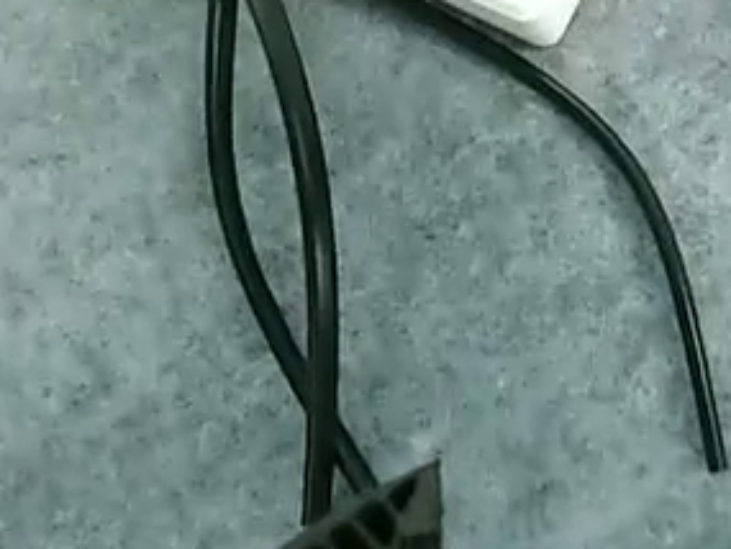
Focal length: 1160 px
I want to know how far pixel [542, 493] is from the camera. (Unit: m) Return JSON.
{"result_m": 0.200}
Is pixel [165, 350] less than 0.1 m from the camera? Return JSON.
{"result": false}
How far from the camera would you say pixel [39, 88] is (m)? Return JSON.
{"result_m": 0.234}
